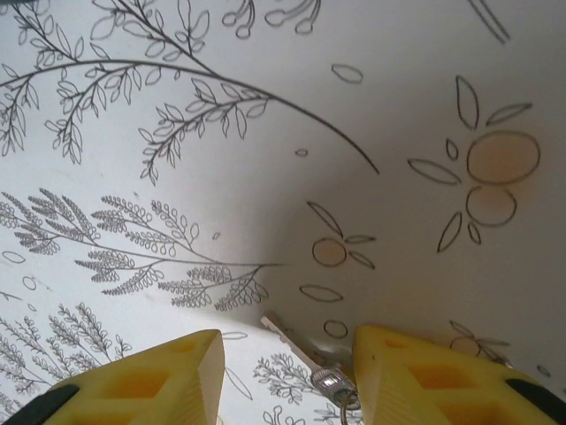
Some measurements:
(1) Camera-to-small silver key at (327, 380) range?
Solution: Approximately 3.9 inches
(2) farther from camera: point (449, 222) than point (177, 305)? Write 1 for yes and 0 for no.
Solution: 0
(3) Point (299, 264): more than 6 inches from the lens or not? Write 1 for yes and 0 for no.
Solution: 0
(4) Give me the direct distance from point (449, 222) to the small silver key at (327, 380).
Solution: Approximately 2.3 inches
